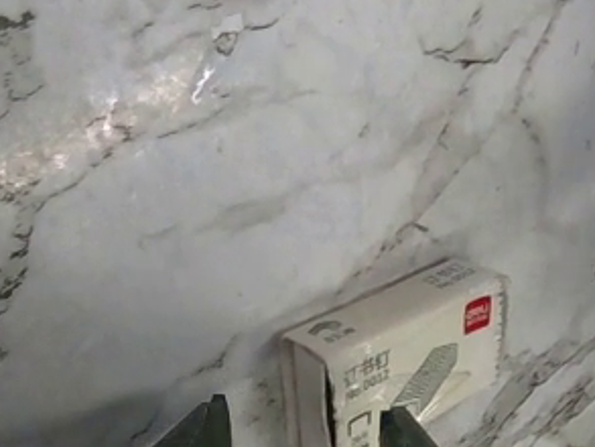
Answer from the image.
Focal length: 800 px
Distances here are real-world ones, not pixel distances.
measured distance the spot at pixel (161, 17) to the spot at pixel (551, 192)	126mm.
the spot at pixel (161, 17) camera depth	134mm.
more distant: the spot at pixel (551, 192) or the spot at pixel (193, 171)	The spot at pixel (551, 192).
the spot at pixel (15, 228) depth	126mm.
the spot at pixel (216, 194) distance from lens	149mm.
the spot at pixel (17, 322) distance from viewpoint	130mm.
